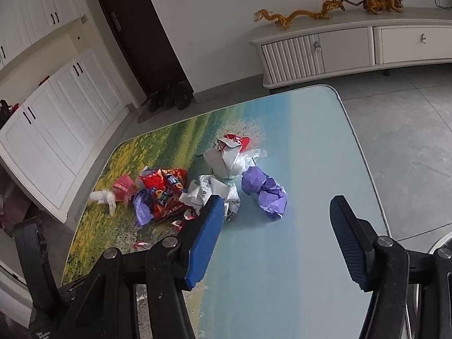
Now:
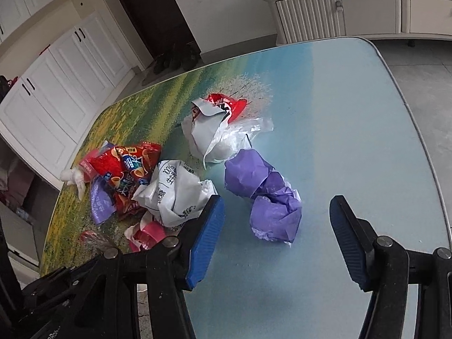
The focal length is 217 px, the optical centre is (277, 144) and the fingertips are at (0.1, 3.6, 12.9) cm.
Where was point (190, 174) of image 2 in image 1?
[219, 181]
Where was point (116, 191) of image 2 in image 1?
[156, 202]
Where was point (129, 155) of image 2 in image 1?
[171, 175]
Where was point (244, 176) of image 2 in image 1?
[253, 180]
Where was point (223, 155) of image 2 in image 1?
[237, 172]
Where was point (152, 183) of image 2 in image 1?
[193, 190]
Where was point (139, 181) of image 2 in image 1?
[180, 191]
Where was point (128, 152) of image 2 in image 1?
[169, 173]
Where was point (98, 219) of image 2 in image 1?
[142, 222]
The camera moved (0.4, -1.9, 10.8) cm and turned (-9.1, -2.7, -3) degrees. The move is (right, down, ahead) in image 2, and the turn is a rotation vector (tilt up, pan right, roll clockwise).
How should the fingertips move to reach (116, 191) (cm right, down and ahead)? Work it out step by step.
In image 1: (156, 202)
Lens distortion: too large to triangulate
Estimated depth ≈ 17.2 cm
Right of the camera ≈ -16.3 cm
Down from the camera ≈ 4.8 cm
From the fingertips = (right, down, depth) - fingertips = (-16.3, 4.8, 17.2) - (0.1, 3.6, 12.9) = (-16.4, 1.2, 4.3) cm
Would the fingertips close on that exact spot? no
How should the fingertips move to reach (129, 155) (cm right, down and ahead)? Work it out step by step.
In image 1: (171, 175)
Lens distortion: too large to triangulate
Estimated depth ≈ 16.1 cm
Right of the camera ≈ -13.2 cm
Down from the camera ≈ 1.0 cm
From the fingertips = (right, down, depth) - fingertips = (-13.2, 1.0, 16.1) - (0.1, 3.6, 12.9) = (-13.3, -2.6, 3.2) cm
Would the fingertips close on that exact spot? no
